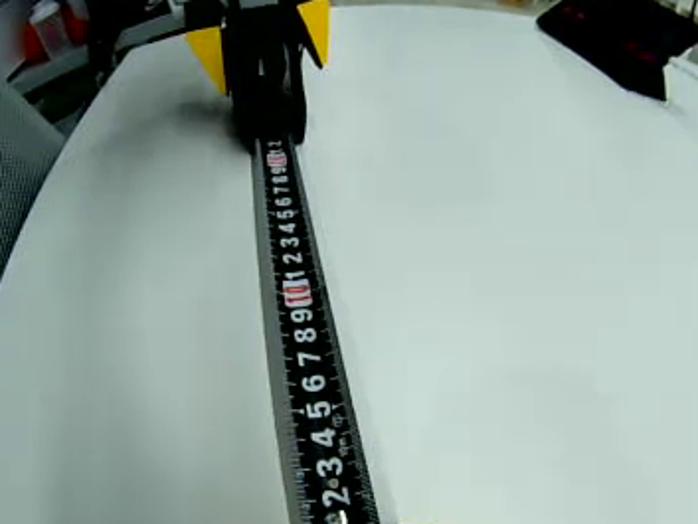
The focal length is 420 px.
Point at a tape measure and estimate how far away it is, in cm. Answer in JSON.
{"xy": [319, 439], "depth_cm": 13.5}
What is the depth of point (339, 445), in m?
0.13
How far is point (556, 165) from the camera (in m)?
0.24
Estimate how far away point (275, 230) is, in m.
0.19
